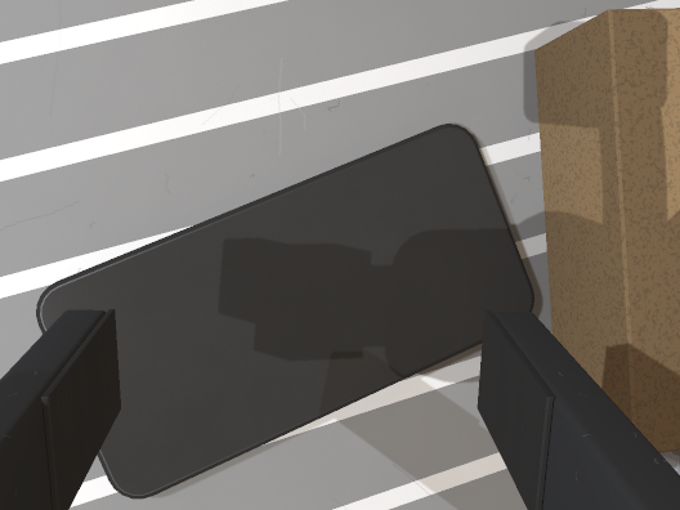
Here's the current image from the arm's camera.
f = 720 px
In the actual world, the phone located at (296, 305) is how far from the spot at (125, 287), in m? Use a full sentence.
Taking depth into account, the phone located at (296, 305) and the spot at (125, 287) are 0.054 m apart.
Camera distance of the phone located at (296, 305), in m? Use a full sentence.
The range from the camera to the phone located at (296, 305) is 0.232 m.
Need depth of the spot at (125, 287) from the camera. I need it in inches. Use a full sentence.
The spot at (125, 287) sits 8.7 in from the camera.
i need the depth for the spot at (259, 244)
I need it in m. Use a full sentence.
Relative to the camera, the spot at (259, 244) sits at a depth of 0.229 m.
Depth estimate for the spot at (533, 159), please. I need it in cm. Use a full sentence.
The spot at (533, 159) appears at a camera distance of 25.6 cm.
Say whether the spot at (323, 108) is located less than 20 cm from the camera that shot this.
no
